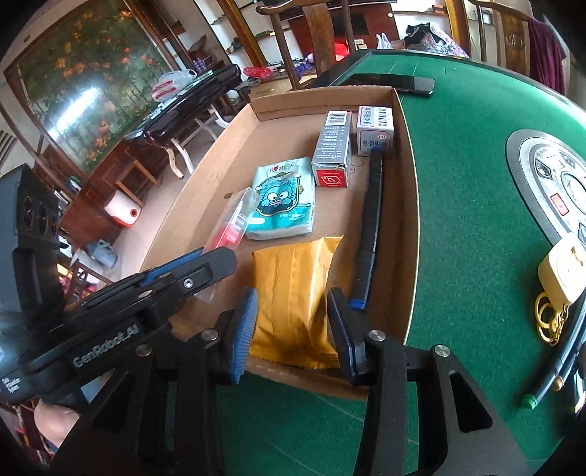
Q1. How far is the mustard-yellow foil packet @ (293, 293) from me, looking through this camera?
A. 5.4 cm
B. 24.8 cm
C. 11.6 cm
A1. C

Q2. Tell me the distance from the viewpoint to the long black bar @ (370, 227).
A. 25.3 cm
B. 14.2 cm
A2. B

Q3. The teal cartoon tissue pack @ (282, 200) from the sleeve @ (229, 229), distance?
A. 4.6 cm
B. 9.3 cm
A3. A

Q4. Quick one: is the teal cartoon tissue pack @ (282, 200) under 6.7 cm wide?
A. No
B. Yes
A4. B

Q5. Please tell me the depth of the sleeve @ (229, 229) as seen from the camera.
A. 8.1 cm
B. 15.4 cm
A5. B

